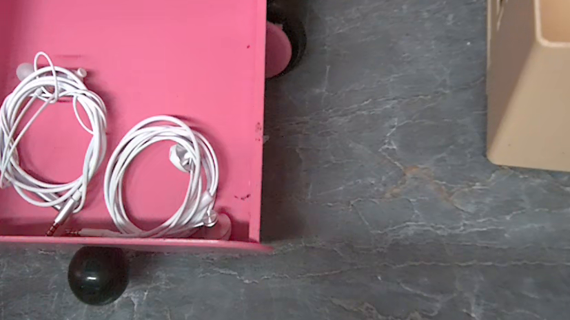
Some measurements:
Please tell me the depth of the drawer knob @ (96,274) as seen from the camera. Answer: 229 mm
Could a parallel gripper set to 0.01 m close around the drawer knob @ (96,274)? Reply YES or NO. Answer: NO
